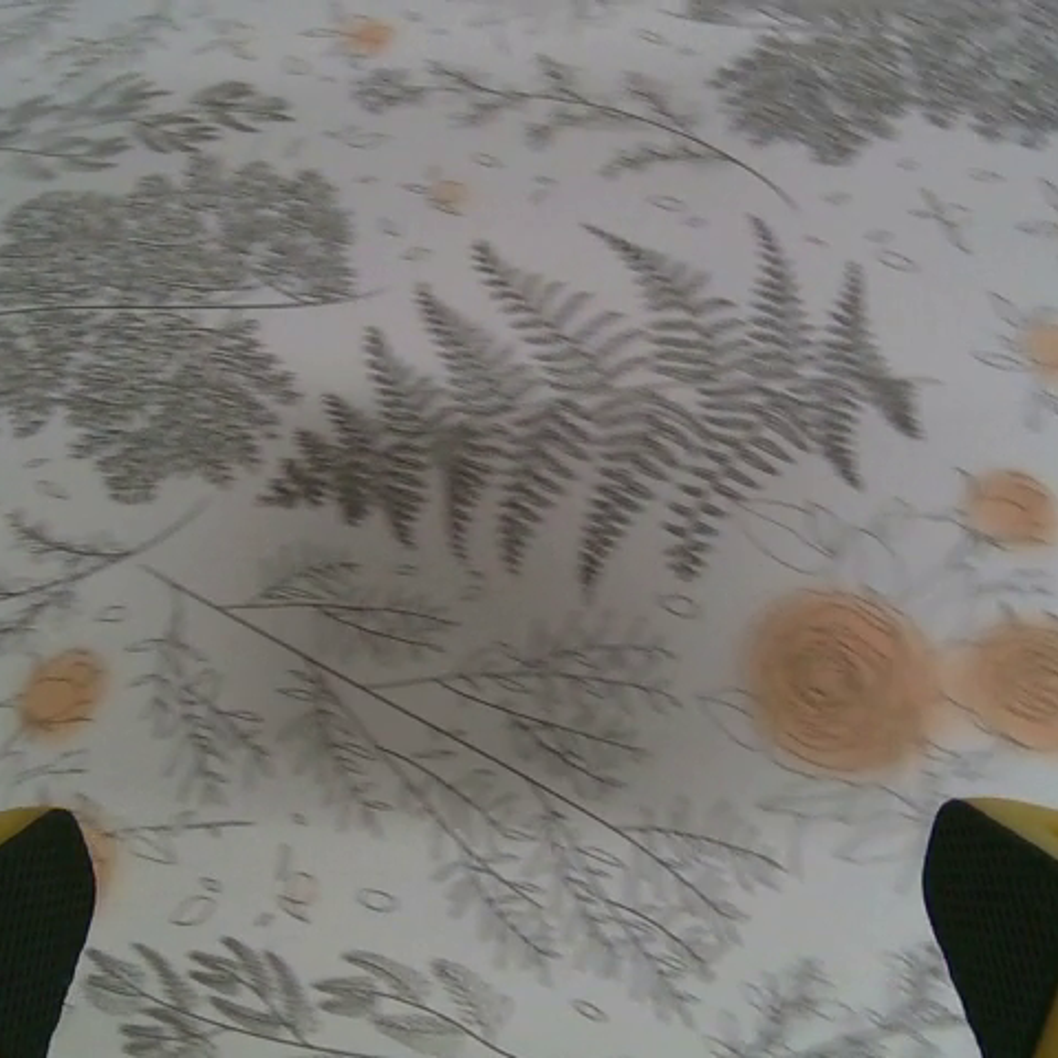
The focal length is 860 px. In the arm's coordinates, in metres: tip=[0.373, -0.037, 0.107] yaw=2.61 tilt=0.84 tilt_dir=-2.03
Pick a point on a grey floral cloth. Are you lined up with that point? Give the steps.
Grey floral cloth: at (492, 472)
Where the gripper would land if it went straight down: (538, 860)
Error right in the image: about -0.008 m
Error up in the image: about 0.088 m
Image right, in the arm's axes = (cos(yaw), sin(yaw)) = (cos(2.61), sin(2.61)) = (-0.862, 0.507)
Image up, in the arm's axes = (-sin(yaw), cos(yaw)) = (-0.507, -0.862)
Move = error right * image right + error up * image up = -0.008 * (-0.862, 0.507) + 0.088 * (-0.507, -0.862) = (-0.038, -0.080) m
Goal = tip + move = (0.373, -0.037) + (-0.038, -0.080) = (0.335, -0.117) m
Length of the move = sqrt((-0.038)^2 + (-0.080)^2) = 0.089 m
Lined up (within 0.02 m)? 0.089 >= 0.02, so no
